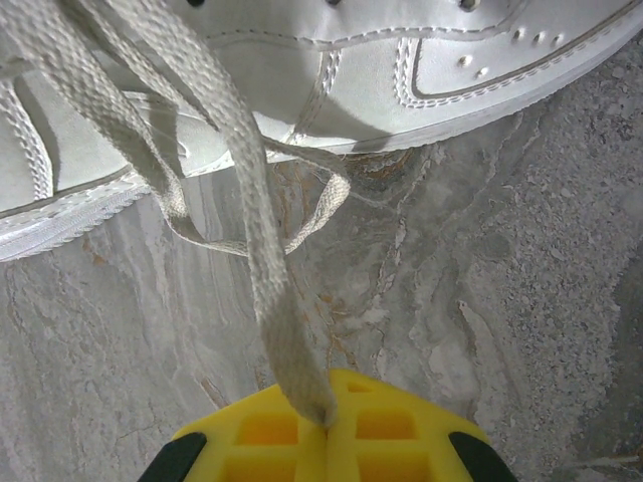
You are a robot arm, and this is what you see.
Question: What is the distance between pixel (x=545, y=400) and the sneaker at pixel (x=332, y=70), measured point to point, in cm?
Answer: 14.5

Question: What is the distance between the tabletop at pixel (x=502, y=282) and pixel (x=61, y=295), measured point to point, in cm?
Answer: 17.7

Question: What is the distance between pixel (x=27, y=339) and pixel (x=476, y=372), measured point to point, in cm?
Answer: 18.5

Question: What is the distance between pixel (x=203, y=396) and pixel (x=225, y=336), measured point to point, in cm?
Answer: 2.7

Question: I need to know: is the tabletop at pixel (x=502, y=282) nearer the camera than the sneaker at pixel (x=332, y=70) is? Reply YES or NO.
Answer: NO

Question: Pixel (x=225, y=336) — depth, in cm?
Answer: 15.7

